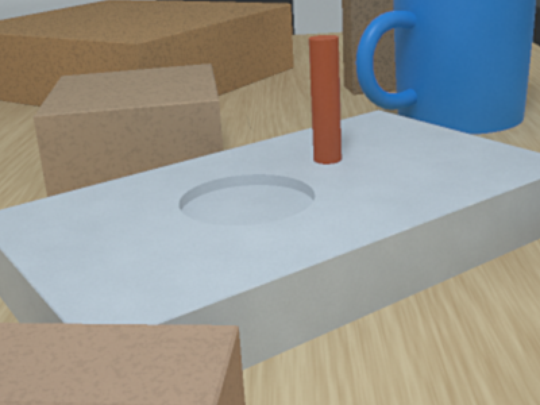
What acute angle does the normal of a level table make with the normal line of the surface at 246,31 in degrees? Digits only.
90
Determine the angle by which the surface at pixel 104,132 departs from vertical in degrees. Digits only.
0
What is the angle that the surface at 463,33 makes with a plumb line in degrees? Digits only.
1
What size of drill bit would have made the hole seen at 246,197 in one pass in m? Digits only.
0.05
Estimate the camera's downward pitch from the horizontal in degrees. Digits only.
22
